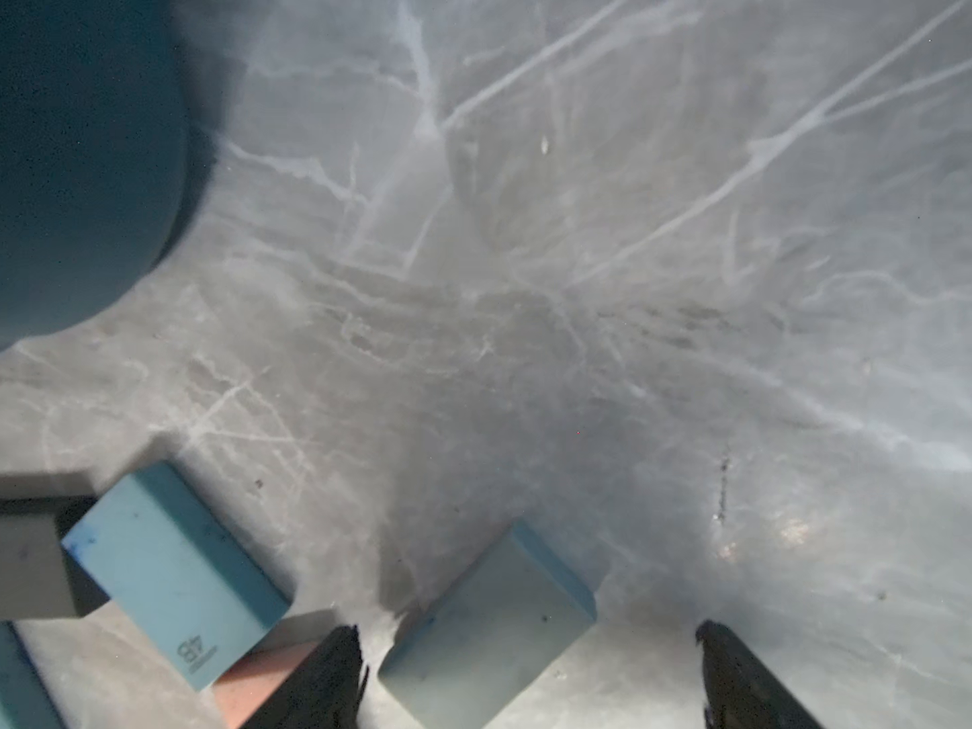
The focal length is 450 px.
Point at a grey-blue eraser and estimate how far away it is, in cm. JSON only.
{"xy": [515, 611], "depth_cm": 9.5}
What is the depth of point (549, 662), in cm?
9.6
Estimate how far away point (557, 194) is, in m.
0.091
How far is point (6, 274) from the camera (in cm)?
6.6
